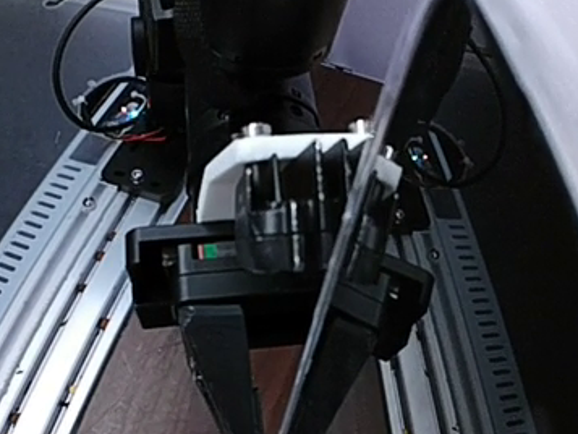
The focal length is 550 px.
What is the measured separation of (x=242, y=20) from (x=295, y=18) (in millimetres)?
17

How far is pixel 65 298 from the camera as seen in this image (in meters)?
0.385

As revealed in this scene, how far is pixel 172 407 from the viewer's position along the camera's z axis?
1.144 feet

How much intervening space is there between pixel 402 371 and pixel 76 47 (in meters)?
0.483

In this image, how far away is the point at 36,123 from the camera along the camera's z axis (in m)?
0.492

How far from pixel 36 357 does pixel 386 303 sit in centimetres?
28.6

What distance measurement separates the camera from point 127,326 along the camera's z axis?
1.250 ft

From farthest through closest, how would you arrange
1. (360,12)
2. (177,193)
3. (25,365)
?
1. (360,12)
2. (177,193)
3. (25,365)

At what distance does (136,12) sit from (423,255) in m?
0.447

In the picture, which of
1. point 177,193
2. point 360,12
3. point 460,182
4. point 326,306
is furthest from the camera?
point 360,12

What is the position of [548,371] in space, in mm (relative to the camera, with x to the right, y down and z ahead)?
(206, 119, 391)

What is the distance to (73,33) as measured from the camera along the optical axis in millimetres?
590

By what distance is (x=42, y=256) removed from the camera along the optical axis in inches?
15.93

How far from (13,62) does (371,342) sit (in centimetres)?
54.9

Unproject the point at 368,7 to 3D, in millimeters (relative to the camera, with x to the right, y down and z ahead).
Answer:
(88, -239, 590)

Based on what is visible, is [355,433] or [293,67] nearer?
[293,67]

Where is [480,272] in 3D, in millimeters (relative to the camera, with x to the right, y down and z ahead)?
(161, 45, 442)

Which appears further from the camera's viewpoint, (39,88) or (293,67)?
(39,88)

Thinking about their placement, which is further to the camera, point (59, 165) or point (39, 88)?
point (39, 88)

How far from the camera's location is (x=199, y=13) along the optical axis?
0.185 m

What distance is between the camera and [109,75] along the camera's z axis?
549 millimetres

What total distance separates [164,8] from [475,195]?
0.356 metres

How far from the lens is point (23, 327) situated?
366mm
